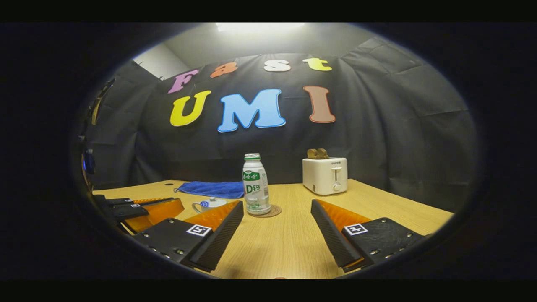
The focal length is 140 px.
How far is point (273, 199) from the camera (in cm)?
43.4
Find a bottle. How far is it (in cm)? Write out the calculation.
Location: (255, 185)
Edges: (243, 186), (268, 182)
Size in the image = √((268 − 243)² + (186 − 182)²) = 25 px
True size ≈ 5.7 cm
Depth = focal length × true size ÷ size in the image = 140 × 5.7 ÷ 25 = 31.9 cm
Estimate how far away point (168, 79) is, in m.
0.730
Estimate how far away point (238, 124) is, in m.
0.691
